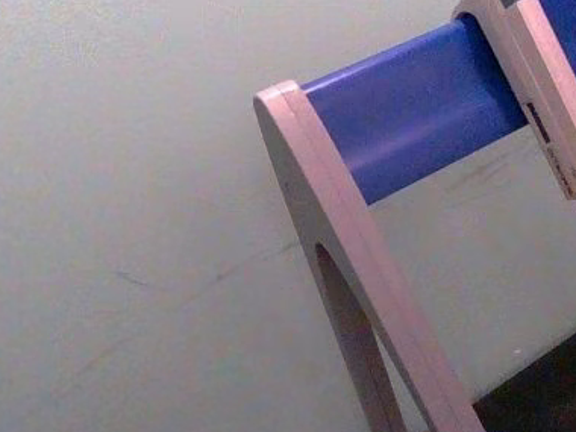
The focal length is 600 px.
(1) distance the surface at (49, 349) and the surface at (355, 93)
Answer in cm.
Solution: Best guess: 27.1 centimetres.
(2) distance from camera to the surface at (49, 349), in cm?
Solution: The camera is 37.3 centimetres from the surface at (49, 349).
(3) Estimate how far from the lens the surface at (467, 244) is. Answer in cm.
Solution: 42.0 centimetres, roughly.
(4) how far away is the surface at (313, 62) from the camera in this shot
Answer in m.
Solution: About 0.373 metres from the camera.
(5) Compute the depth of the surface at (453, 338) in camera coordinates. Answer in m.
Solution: The camera is 0.427 metres from the surface at (453, 338).
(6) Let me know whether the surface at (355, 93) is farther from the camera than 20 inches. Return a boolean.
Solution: false
